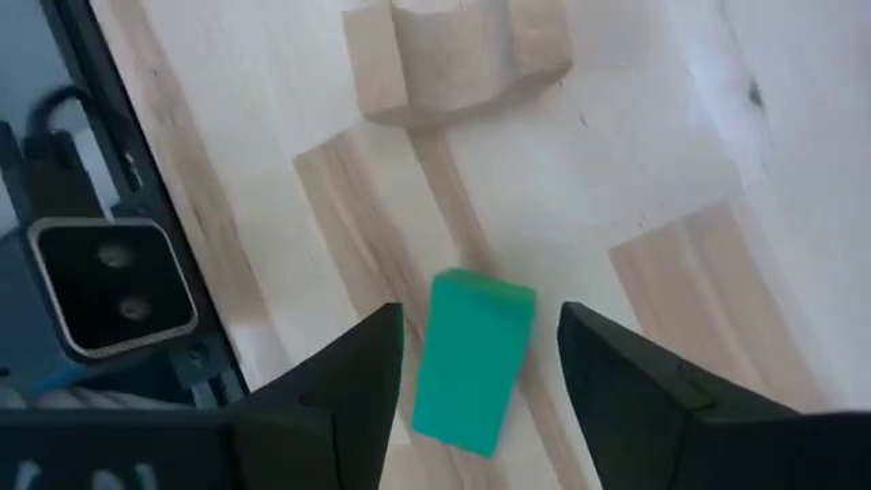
Input: What is the vector from the point where the gripper's fingertips close together to the wedge? Camera axes: x right, y up, z backward. Unit: centimetres.
Output: (-0.2, -1.4, -1.7)
